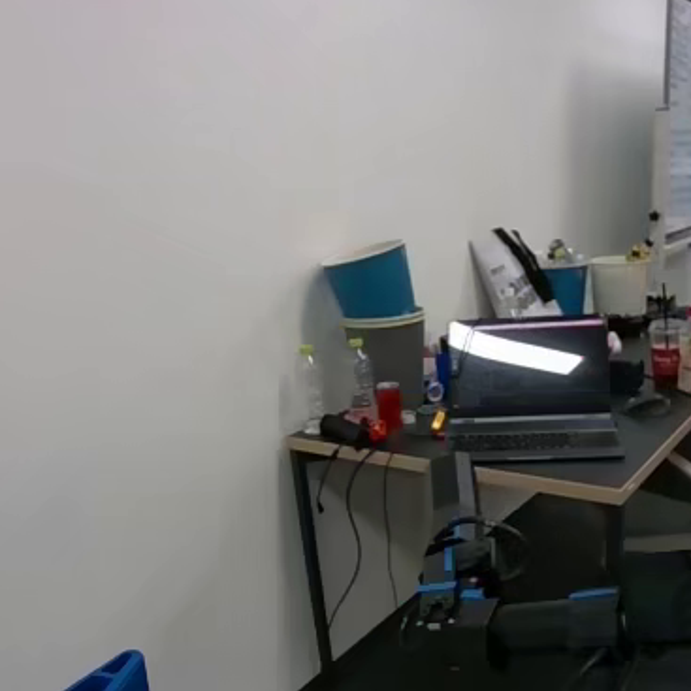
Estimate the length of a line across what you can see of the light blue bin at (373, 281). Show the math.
Real span ≈ 18.1 cm
Edge pixels: (333, 289), (409, 276)
Span in the image = √((409 - 333)² + (289 - 276)²) = 77 px
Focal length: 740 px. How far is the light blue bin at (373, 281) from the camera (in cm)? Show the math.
Depth = focal length × real span / span in the image = 740 × 18.1 / 77 = 173.9 cm
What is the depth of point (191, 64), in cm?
137.5
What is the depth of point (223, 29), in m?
1.425
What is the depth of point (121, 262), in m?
1.312
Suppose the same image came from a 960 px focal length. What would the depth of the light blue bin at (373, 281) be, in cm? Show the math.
Depth = focal length × real span / span in the image = 960 × 18.1 / 77 = 225.7 cm
